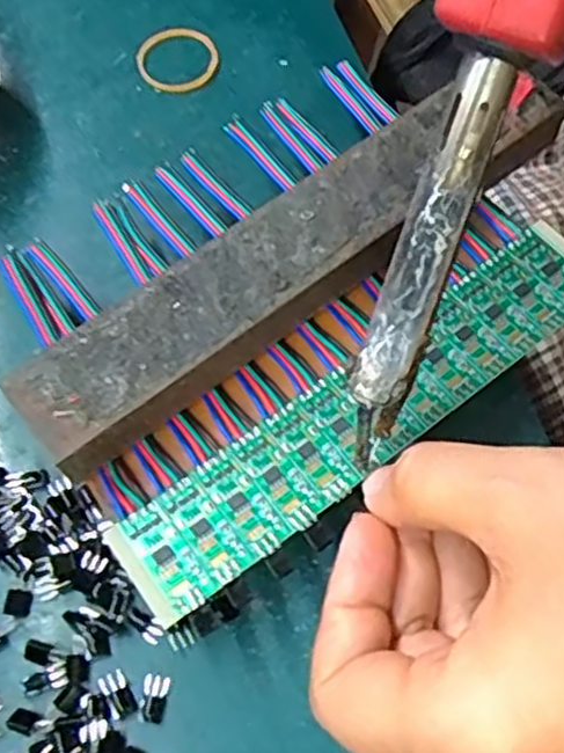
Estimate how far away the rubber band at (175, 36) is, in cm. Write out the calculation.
Edges: (134, 60), (221, 60)
Actual size ≈ 3.4 cm
Size in pixels = 221 - 134 = 87 px
Focal length ≈ 790 px
Depth = focal length · actual size / size in pixels = 790 · 3.4 / 87 = 30.9 cm
